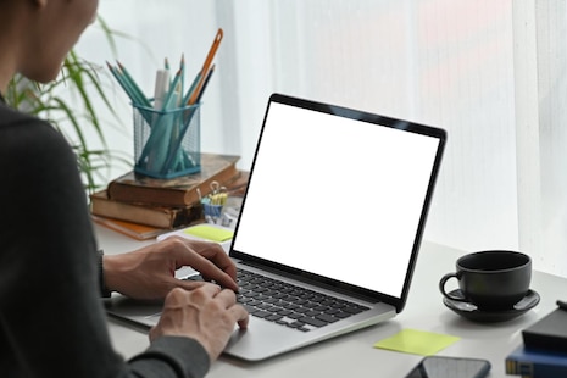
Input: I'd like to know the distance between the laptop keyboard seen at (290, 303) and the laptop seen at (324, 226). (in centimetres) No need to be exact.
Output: 12 centimetres
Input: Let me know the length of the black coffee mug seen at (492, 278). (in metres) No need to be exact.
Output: 0.11 metres
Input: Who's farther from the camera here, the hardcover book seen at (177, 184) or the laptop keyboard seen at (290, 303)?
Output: the hardcover book
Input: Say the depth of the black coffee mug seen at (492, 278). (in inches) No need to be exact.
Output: 76 inches
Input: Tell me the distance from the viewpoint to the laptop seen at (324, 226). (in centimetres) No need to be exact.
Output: 207 centimetres
